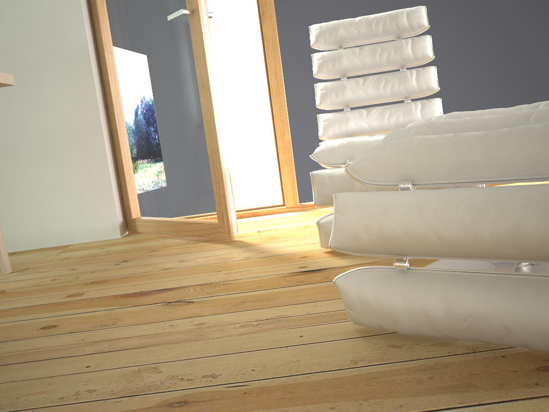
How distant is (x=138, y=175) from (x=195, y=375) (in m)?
1.83

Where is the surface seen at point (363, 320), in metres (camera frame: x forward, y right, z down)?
(0.97, 0.18, 0.26)

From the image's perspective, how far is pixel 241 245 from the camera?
2.04 m

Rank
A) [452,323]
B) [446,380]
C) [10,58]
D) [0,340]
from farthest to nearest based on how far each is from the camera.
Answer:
[10,58], [0,340], [452,323], [446,380]

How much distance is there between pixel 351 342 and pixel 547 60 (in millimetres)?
2455

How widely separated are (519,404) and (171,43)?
1.97 meters

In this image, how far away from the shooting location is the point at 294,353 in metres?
0.96

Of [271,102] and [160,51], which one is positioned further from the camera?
[271,102]

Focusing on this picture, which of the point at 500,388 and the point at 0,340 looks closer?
the point at 500,388

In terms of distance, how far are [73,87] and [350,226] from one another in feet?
6.98

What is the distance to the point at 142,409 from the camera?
2.69 feet

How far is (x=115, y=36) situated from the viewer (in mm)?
2514

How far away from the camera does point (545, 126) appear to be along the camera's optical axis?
0.86 m

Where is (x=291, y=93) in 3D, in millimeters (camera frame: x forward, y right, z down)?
(2711, 96, -562)

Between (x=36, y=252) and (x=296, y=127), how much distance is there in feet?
5.12

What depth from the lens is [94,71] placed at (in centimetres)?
257

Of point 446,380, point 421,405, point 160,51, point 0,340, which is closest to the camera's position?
point 421,405

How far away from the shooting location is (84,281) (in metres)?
1.76

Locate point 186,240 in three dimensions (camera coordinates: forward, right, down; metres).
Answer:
(2.32, -0.43, 0.24)

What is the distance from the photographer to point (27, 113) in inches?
101

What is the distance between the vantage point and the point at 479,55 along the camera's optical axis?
2691 mm

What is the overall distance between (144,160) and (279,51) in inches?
37.6

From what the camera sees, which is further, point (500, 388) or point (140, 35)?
point (140, 35)
